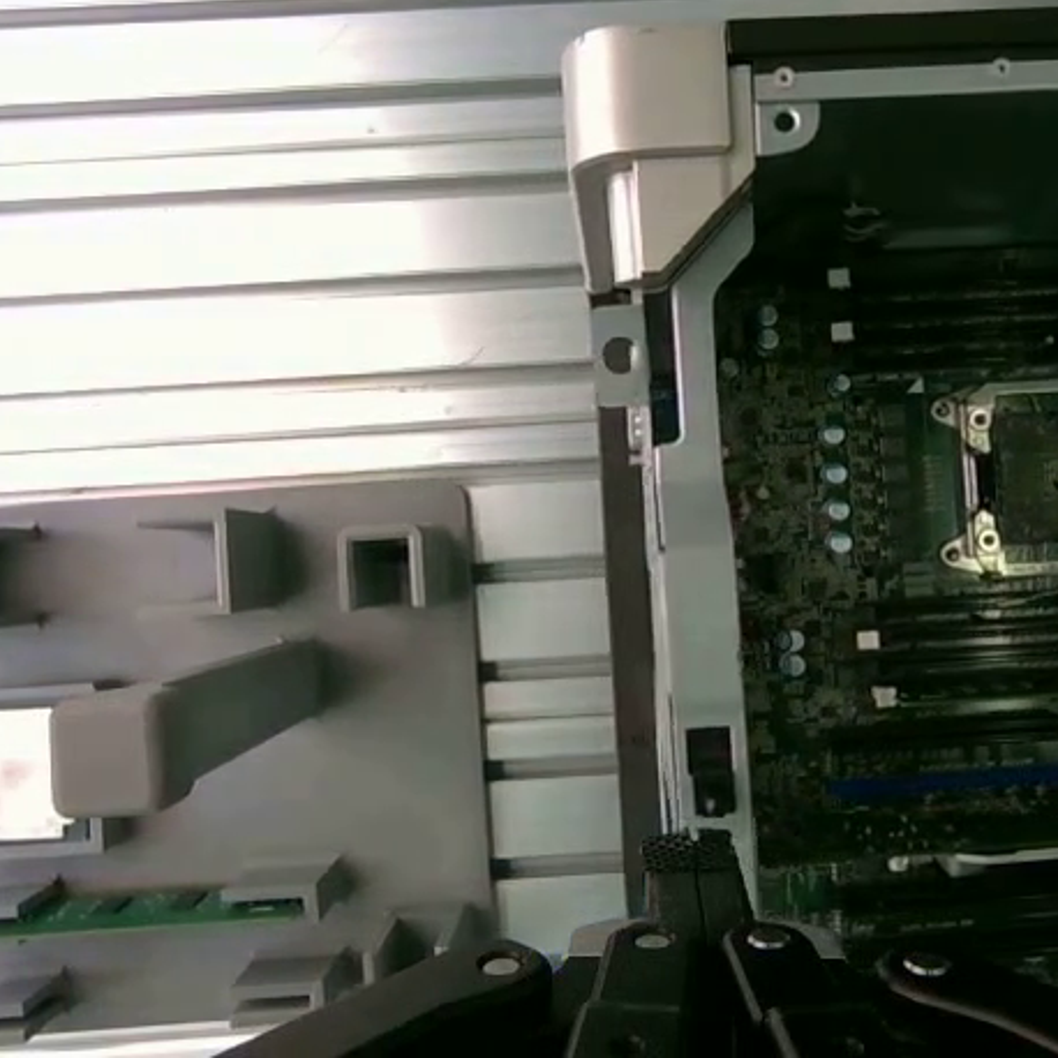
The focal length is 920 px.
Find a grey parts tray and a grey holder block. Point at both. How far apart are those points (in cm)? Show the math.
Grey parts tray: at (234, 675), depth ≈ 28.8 cm
Grey holder block: at (243, 539), depth ≈ 33.8 cm
Offset across the image ≈ 4.6 cm
Depth offset = 33.8 − 28.8 = 5.0 cm
Total distance = √(offset across the image² + depth offset²) = √(4.6² + 5.0²) = 6.8 cm
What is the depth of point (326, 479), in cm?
37.1
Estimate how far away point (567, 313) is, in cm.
37.5
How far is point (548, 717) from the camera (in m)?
0.37
